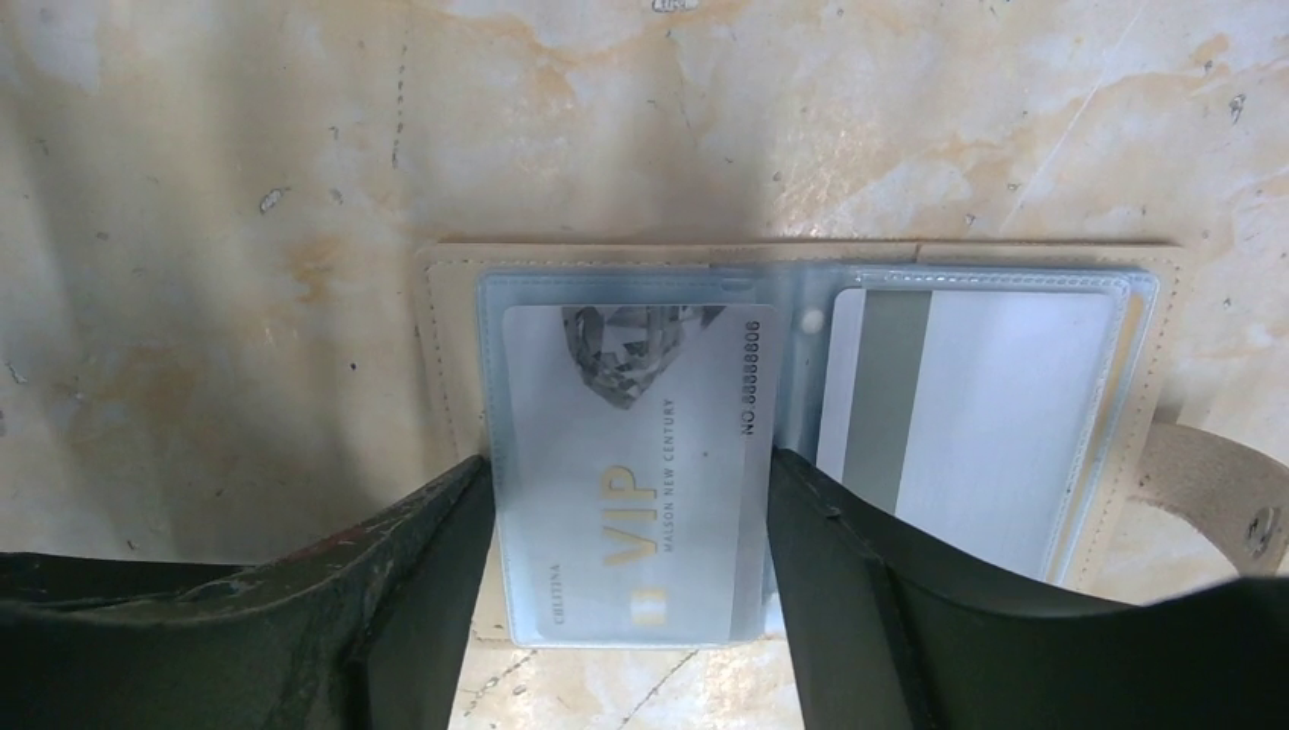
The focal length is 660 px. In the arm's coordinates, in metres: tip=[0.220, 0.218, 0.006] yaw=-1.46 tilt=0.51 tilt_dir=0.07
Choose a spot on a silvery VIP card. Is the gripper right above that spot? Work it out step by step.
Silvery VIP card: at (633, 470)
Spot straight below the gripper: (627, 459)
Error right in the image: about 0.002 m
Error up in the image: about -0.003 m
Image right, in the arm's axes = (cos(yaw), sin(yaw)) = (cos(-1.46), sin(-1.46)) = (0.111, -0.994)
Image up, in the arm's axes = (-sin(yaw), cos(yaw)) = (0.994, 0.111)
Move = error right * image right + error up * image up = 0.002 * (0.111, -0.994) + (-0.003) * (0.994, 0.111) = (-0.003, -0.002) m
Target = tip + move = (0.220, 0.218) + (-0.003, -0.002) = (0.217, 0.216) m
Distance to move = sqrt((-0.003)^2 + (-0.002)^2) = 0.004 m
Lined up (within 0.02 m)? 0.004 < 0.02, so yes
